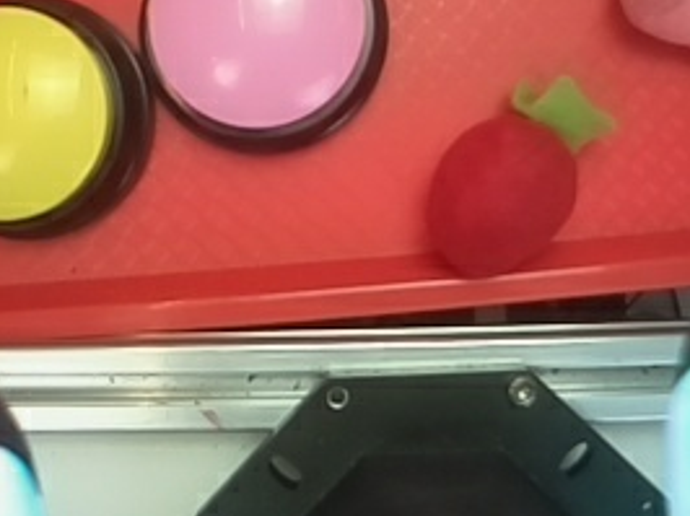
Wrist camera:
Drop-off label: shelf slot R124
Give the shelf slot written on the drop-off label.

Slot R124

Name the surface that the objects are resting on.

A red textured tray

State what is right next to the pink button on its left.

A yellow button with a black rim is next to the pink button.

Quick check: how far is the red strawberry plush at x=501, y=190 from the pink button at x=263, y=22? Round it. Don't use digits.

Ten centimetres.

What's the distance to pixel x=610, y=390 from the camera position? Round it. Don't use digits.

Thirty-two centimetres.

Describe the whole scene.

A red tray holds a yellow button and a pink button, both with dark rims, and a red strawberry-like toy with a green leafy top. Part of a pink object shows in the top right corner. A metal rail and a black gripper part are in the foreground.

